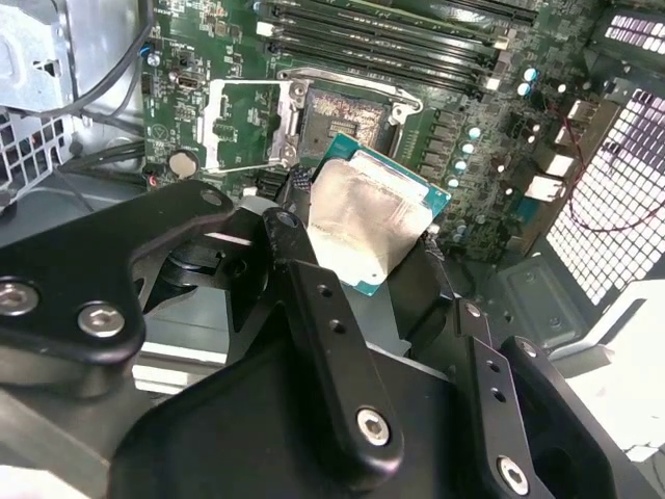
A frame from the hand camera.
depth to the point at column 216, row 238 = 0.100 m
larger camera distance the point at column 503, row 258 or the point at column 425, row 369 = The point at column 503, row 258
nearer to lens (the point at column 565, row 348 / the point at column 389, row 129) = The point at column 565, row 348
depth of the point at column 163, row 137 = 0.306 m
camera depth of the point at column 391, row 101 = 0.285 m
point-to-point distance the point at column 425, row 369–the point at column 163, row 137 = 0.282 m
